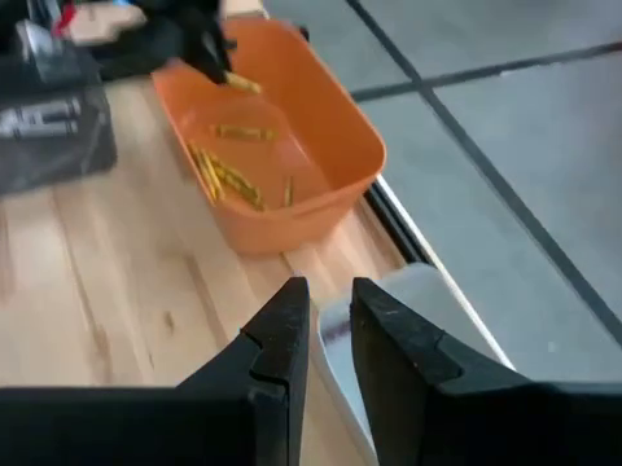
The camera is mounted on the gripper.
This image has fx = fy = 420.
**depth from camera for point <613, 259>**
170.5 cm

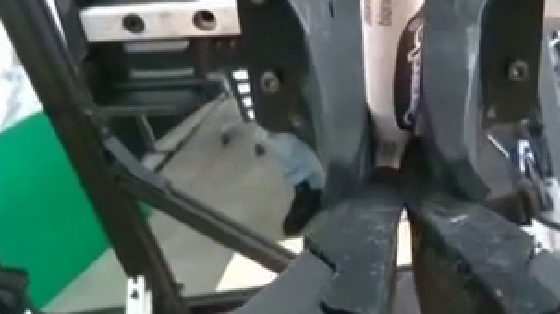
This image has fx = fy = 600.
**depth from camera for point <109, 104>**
18.7 cm

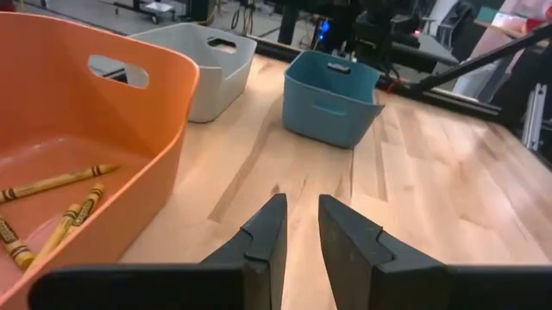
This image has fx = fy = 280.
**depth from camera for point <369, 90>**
50.2 cm

